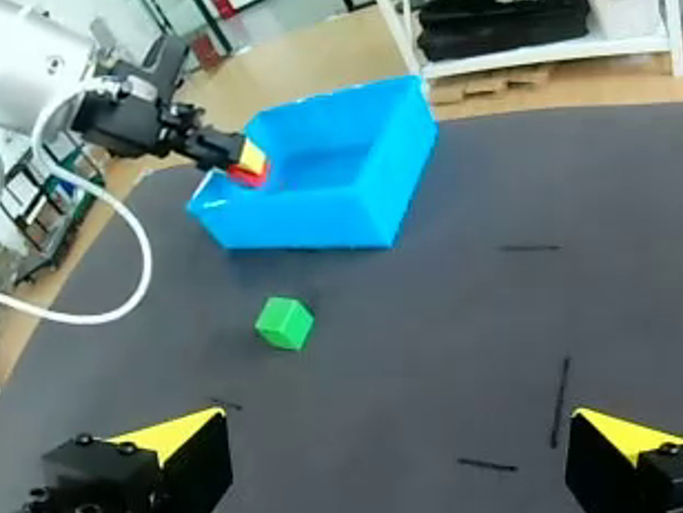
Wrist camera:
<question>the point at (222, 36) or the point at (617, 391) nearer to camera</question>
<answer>point at (617, 391)</answer>
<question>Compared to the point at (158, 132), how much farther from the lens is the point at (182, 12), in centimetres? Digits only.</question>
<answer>359.8</answer>
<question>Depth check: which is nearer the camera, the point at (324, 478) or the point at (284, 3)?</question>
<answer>point at (324, 478)</answer>
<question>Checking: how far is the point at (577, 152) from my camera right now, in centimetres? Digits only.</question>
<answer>36.7</answer>
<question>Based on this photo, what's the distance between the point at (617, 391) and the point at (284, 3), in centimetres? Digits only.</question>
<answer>426.2</answer>
